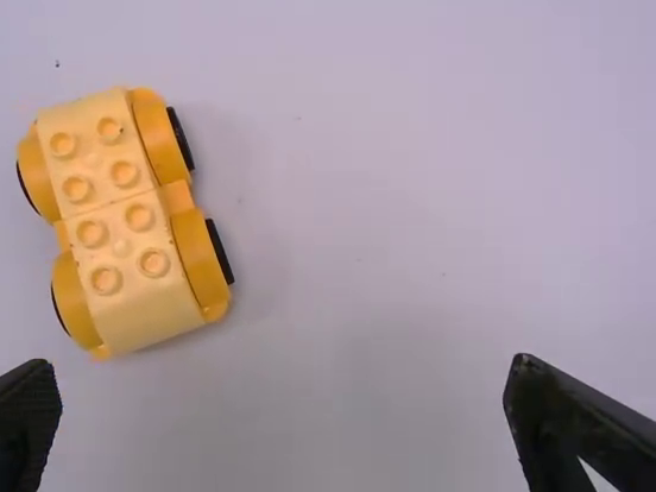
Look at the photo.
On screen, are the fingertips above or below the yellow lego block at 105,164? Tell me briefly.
The fingertips appear below the yellow lego block at 105,164 in the picture.

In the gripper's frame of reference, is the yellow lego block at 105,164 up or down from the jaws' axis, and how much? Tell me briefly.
A correction of 2.0 cm up.

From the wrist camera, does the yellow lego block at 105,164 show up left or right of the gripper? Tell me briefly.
Pretty sure it's left.

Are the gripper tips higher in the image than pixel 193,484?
Yes.

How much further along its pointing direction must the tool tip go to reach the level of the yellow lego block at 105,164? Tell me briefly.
The yellow lego block at 105,164: 7.5 cm.

